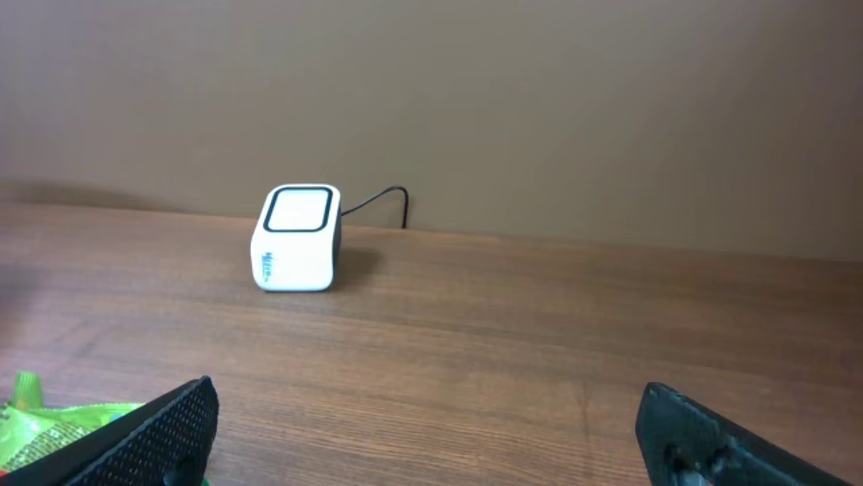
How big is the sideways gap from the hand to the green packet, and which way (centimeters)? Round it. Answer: left: 24
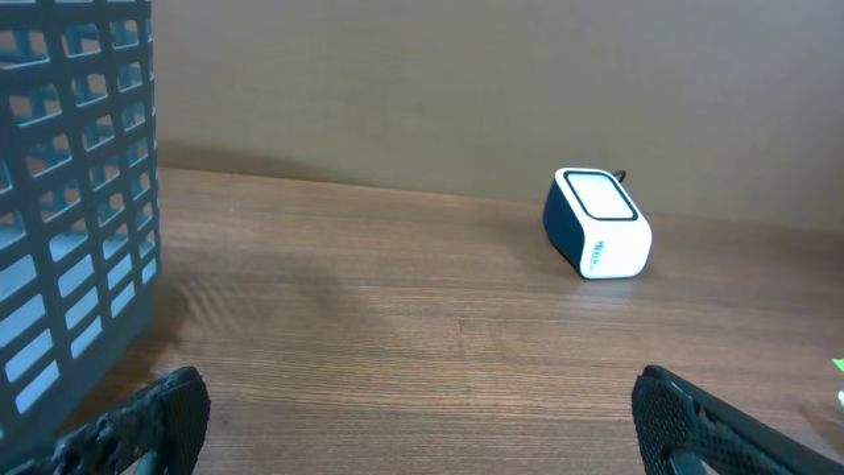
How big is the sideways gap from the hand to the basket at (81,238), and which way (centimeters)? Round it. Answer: left: 18
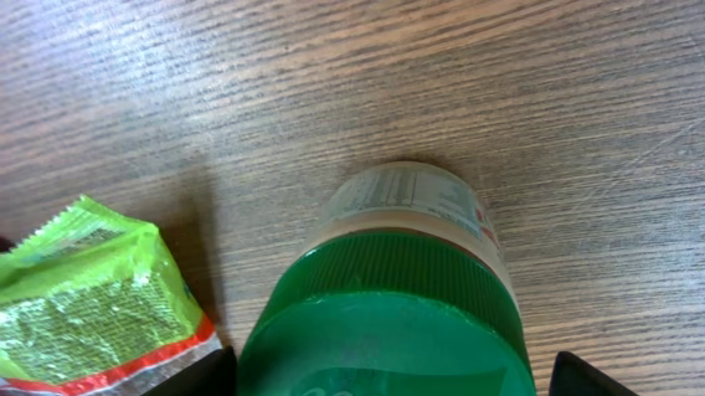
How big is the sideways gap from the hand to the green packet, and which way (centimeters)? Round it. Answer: left: 11
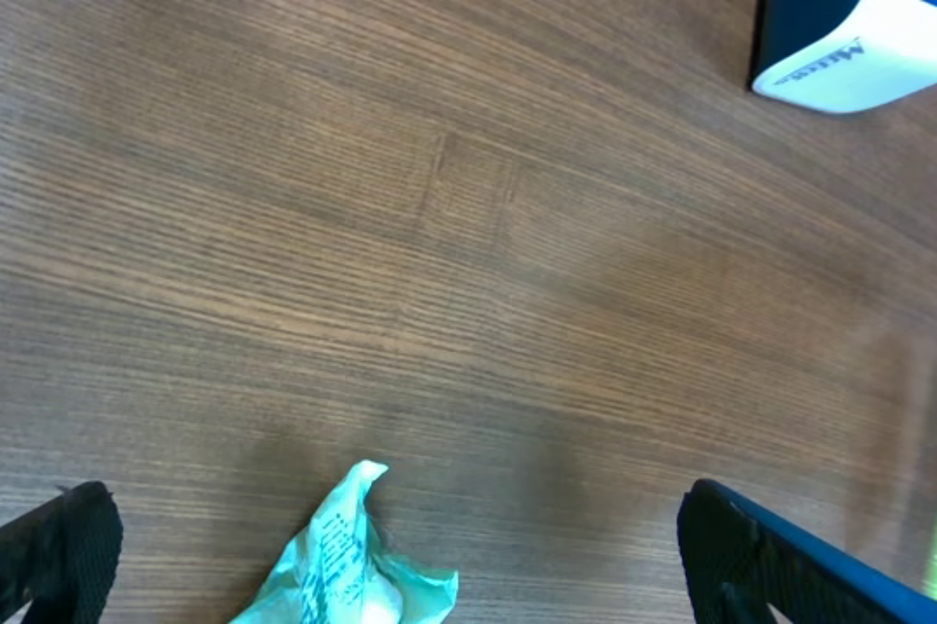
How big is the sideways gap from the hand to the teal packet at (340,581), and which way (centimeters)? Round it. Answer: left: 2
